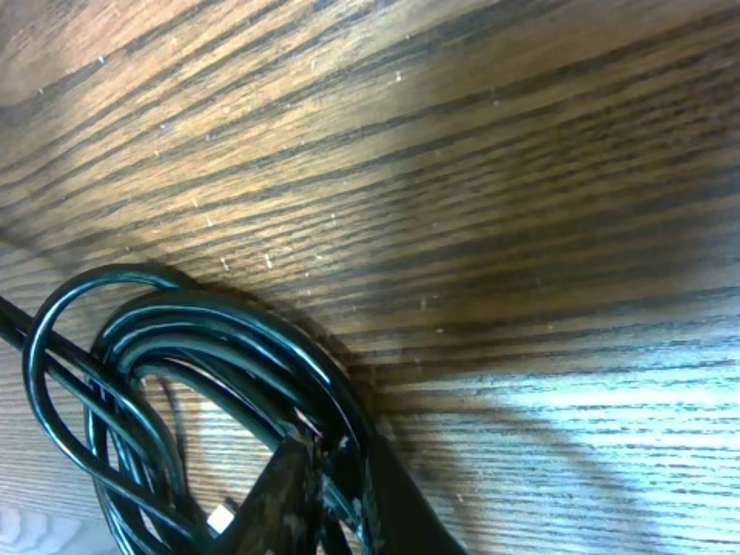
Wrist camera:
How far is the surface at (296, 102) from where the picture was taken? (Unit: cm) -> roughly 9.0 centimetres
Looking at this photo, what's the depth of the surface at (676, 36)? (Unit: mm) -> roughly 65 millimetres
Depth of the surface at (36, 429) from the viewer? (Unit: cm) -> roughly 20.1 centimetres
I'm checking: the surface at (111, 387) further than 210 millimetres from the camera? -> no
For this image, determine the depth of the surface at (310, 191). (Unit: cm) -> roughly 9.7 centimetres
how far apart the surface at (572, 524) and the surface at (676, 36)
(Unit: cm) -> roughly 9.3 centimetres
